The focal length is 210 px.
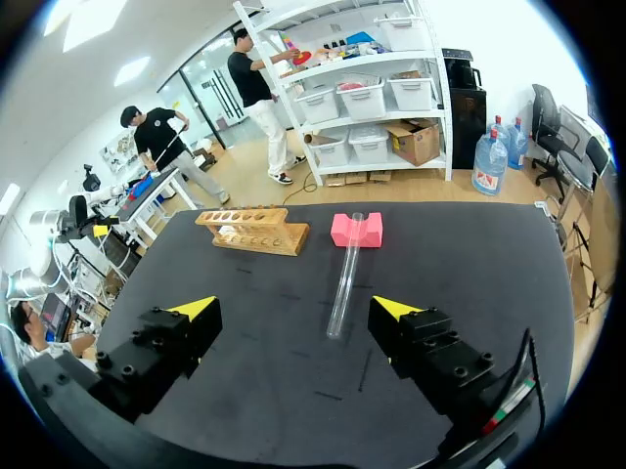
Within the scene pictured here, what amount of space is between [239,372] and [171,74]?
17.906ft

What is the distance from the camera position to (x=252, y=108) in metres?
1.634

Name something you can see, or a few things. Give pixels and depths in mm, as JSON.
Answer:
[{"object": "test tube", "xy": [344, 277], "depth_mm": 286}]

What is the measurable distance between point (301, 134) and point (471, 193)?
1405mm

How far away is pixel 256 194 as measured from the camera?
7.252ft

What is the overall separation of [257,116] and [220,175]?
1701mm

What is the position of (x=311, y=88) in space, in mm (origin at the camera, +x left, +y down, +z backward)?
(-102, -1271, -1579)

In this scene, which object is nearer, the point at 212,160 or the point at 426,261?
the point at 426,261

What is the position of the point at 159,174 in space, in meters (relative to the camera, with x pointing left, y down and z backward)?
(1.562, -0.590, -1.861)

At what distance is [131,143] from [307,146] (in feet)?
14.444

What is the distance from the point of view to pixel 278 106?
3159 mm

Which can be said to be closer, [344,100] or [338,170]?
[344,100]

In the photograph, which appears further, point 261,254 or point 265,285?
point 261,254

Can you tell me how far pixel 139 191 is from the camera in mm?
1667

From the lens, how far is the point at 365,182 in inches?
65.38

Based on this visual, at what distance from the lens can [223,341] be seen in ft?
0.959

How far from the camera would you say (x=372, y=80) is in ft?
3.075

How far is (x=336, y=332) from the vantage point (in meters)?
0.242
